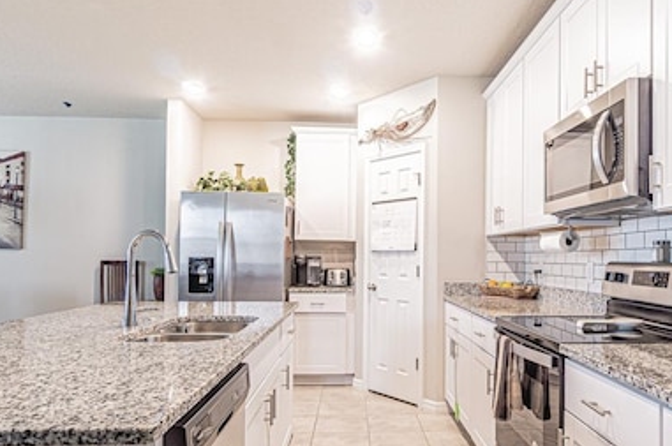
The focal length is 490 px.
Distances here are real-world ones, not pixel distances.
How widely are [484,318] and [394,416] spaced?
141 cm

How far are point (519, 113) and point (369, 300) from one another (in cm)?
203

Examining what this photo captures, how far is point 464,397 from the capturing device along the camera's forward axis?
113 inches

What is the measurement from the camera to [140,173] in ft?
17.9

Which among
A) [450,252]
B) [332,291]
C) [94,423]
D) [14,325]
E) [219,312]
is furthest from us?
[332,291]

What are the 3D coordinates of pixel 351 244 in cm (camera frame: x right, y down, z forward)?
(18, 23, 503)

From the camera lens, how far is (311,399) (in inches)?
156

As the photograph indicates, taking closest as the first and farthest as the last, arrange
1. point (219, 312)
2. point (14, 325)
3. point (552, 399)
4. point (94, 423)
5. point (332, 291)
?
point (94, 423)
point (552, 399)
point (14, 325)
point (219, 312)
point (332, 291)

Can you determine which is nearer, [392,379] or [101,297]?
[392,379]

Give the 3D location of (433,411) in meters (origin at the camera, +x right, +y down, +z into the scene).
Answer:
(0.73, 1.41, 3.48)

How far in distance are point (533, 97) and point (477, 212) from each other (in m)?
1.18

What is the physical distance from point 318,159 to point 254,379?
3.23m

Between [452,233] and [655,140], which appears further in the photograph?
[452,233]

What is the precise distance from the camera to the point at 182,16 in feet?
10.4

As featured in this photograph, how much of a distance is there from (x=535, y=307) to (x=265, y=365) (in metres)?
1.64

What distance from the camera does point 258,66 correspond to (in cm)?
386

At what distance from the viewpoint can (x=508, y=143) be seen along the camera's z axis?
308 cm

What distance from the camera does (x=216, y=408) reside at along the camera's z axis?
1107 mm

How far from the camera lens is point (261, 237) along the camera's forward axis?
4272mm

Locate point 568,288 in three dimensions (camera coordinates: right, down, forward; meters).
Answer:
(1.44, 0.40, 2.86)

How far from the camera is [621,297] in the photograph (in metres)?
2.04

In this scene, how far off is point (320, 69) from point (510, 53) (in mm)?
1382

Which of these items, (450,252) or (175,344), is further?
(450,252)
